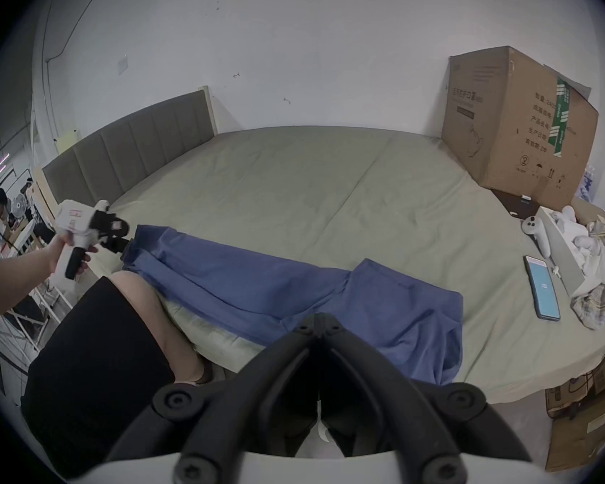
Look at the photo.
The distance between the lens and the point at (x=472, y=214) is 39.5 centimetres.
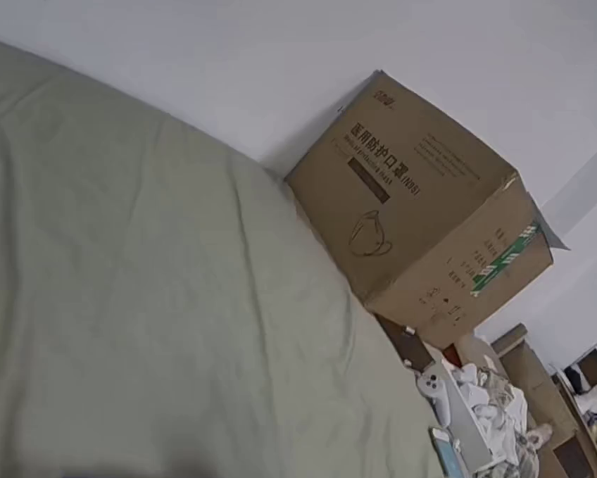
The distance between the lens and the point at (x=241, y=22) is 100.5 centimetres.
